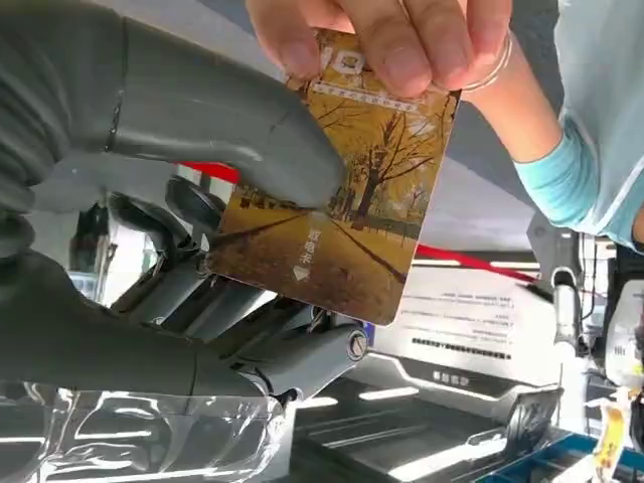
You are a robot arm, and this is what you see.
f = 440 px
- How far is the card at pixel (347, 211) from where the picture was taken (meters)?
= 0.124
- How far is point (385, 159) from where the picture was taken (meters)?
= 0.125
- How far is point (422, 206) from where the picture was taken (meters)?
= 0.122
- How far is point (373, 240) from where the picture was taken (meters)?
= 0.122
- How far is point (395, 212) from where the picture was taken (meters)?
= 0.122
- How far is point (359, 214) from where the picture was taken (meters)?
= 0.123
